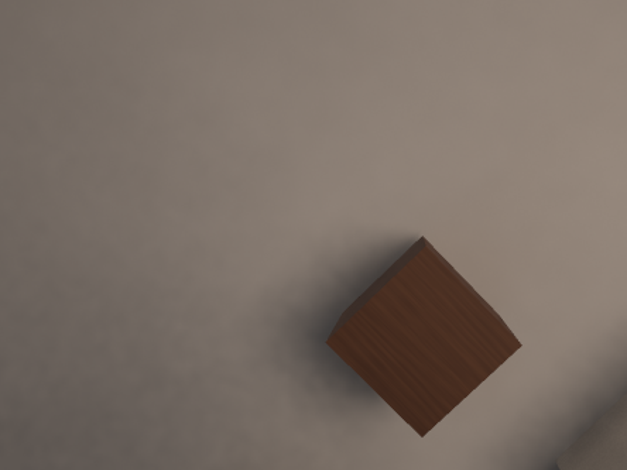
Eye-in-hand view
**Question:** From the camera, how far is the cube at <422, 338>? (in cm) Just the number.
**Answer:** 17.5

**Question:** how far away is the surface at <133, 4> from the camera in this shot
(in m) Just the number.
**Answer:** 0.232

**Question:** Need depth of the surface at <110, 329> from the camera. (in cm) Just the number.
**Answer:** 24.5

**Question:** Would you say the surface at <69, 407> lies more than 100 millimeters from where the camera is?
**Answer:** yes

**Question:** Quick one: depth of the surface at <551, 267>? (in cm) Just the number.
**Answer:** 20.9

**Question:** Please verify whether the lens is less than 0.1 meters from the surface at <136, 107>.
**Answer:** no

